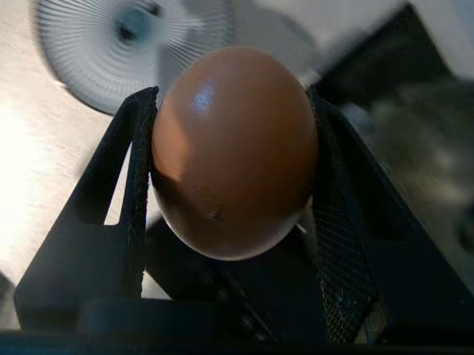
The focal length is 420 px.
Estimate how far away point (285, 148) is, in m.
0.093
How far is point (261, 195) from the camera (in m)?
0.092
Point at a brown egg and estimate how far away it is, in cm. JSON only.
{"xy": [236, 135], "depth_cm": 9.0}
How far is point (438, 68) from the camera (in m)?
0.479
